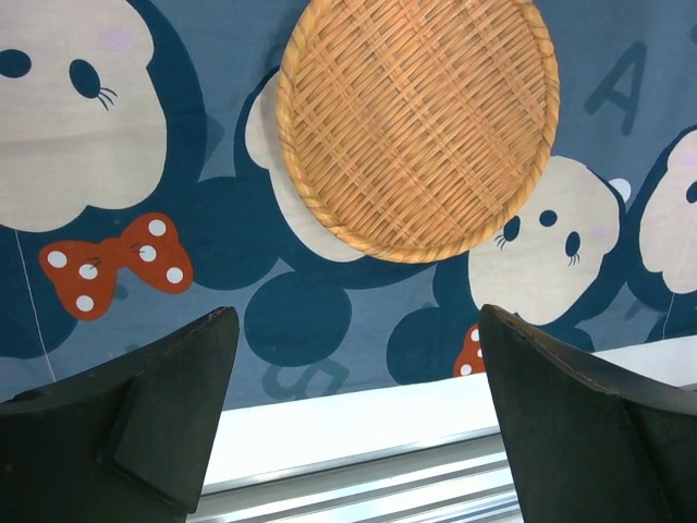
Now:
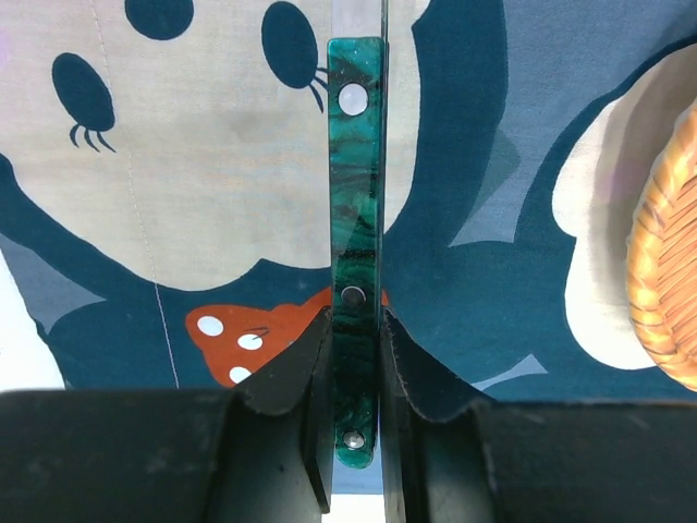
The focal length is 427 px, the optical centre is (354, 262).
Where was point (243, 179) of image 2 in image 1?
[68, 152]
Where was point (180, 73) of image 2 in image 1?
[24, 95]
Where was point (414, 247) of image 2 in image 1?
[179, 187]
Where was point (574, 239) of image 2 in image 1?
[267, 170]
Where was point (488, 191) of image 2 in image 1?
[211, 148]
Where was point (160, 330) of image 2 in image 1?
[20, 268]
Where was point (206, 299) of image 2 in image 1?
[52, 237]
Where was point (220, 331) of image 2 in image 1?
[65, 263]
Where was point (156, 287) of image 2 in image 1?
[16, 232]
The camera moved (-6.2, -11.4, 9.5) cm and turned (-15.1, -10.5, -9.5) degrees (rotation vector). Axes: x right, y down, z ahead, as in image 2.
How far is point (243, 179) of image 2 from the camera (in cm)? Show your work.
Same point in image 1: (68, 152)
Lens distortion: small
Corrected for the turn = (68, 152) rotated by (15.1, 10.5, 9.5) degrees = (175, -4)
Parallax in y = -4 − 179 = -183 px
Pixels from centre = -4 − 262 = -266 px
Depth = (focal length × move down − pixels from centre × move ahead) / parallax = (427 × (-11.4) − (-266) × 9.5) / (-183) = (-4867.8 − (-2527)) / (-183) = -2340.8 / (-183) = 12.8 cm
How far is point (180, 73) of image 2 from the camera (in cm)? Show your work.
Same point in image 1: (24, 95)
Lens distortion: small
Corrected for the turn = (24, 95) rotated by (15.1, 10.5, 9.5) degrees = (135, -74)
Parallax in y = -74 − 73 = -147 px
Pixels from centre = -74 − 262 = -336 px
Depth = (focal length × move down − pixels from centre × move ahead) / parallax = (427 × (-11.4) − (-336) × 9.5) / (-147) = (-4867.8 − (-3192)) / (-147) = -1675.8 / (-147) = 11.4 cm
